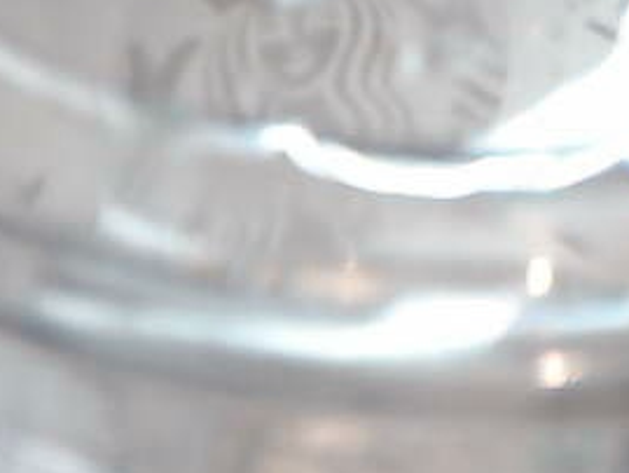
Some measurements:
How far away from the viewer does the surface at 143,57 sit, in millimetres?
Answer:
Approx. 229 millimetres
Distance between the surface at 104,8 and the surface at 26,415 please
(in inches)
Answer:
Approx. 4 inches
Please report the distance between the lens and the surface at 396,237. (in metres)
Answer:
Approx. 0.19 metres
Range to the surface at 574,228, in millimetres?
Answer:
Approx. 194 millimetres
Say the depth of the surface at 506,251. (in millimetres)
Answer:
Approx. 189 millimetres
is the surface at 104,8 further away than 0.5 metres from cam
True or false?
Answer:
False
